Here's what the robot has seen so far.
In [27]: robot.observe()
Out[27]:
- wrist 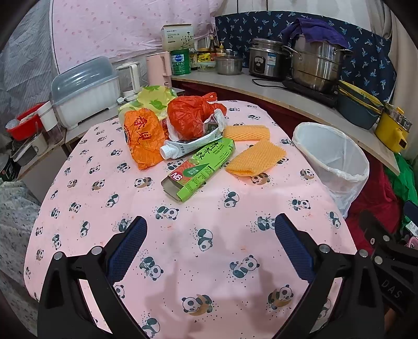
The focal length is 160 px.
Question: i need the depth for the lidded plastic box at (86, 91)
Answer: 54.9 cm

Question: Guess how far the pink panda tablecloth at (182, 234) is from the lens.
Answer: 21.2 cm

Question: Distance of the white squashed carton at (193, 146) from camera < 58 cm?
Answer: yes

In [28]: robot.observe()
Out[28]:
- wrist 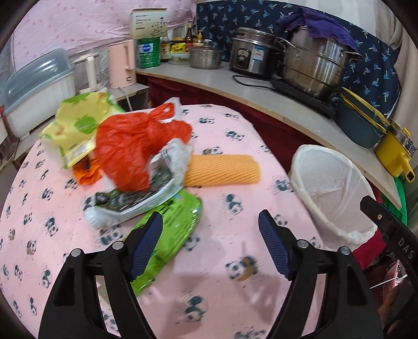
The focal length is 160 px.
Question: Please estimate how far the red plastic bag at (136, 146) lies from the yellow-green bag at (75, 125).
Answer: 12.7 cm

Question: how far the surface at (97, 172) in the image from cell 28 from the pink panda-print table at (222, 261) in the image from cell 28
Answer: 23.3 cm

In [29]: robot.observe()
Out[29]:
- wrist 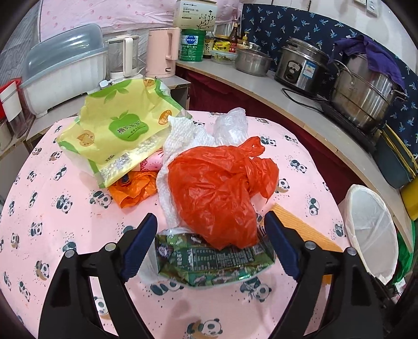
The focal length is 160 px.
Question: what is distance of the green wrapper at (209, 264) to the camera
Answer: 13.0 cm

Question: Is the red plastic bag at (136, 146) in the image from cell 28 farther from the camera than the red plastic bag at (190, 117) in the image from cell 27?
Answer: no

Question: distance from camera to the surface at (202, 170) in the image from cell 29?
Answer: 14.1 cm

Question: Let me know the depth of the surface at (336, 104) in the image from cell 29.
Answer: 44.3 cm

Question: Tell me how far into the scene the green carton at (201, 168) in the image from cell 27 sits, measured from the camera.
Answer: 28.7 cm

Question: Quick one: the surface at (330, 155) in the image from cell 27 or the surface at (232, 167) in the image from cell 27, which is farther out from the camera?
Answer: the surface at (330, 155) in the image from cell 27

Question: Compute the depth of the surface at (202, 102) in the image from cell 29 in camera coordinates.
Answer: 73.4 cm

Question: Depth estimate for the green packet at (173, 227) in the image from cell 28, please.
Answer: 17.3 cm

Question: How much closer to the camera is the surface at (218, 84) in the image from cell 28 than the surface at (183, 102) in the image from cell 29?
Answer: 14.9 cm

